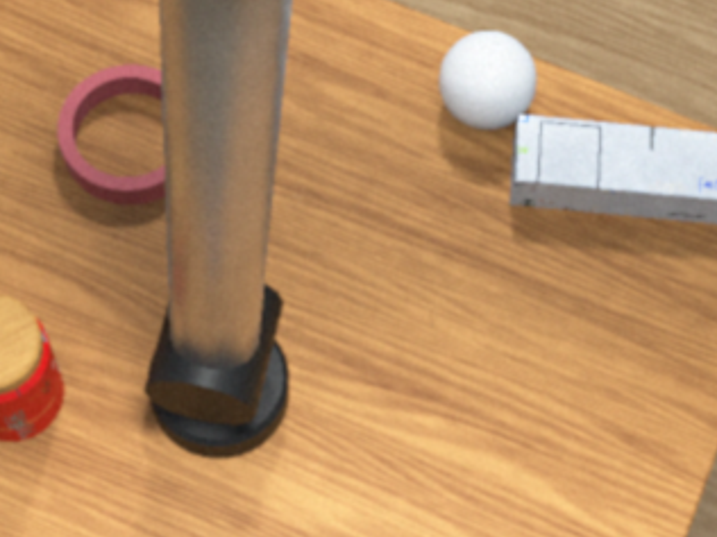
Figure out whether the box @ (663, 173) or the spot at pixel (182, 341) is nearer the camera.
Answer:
the spot at pixel (182, 341)
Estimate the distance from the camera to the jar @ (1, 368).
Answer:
1056 millimetres
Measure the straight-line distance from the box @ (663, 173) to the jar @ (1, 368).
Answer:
453 millimetres
